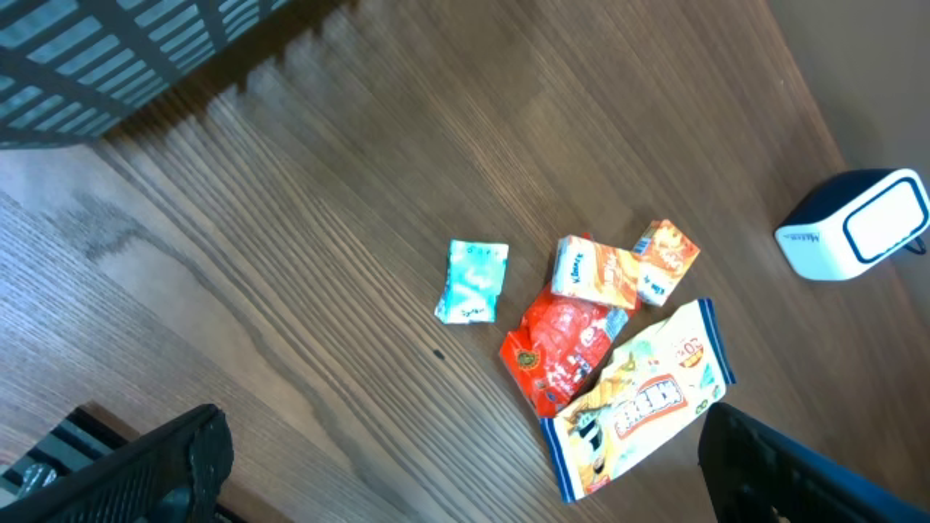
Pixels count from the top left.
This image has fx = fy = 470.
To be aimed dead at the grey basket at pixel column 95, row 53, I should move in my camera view up.
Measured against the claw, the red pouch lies right.
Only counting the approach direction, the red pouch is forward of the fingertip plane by 11.1in.
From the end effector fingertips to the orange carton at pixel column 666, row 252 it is 16.7in.
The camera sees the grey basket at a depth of 8.1in.
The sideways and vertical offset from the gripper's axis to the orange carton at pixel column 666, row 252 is 7.8in to the right and 4.9in down.
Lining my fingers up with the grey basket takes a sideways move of 6.4in to the left.
